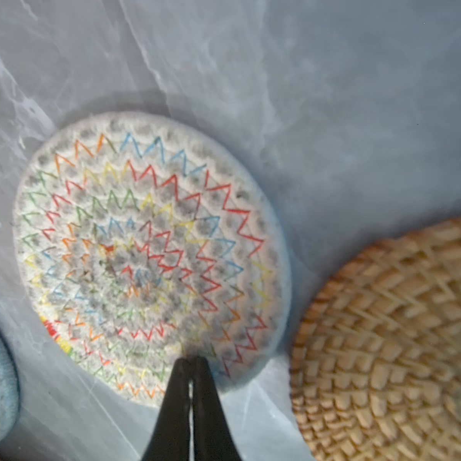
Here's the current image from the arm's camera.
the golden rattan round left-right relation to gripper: right
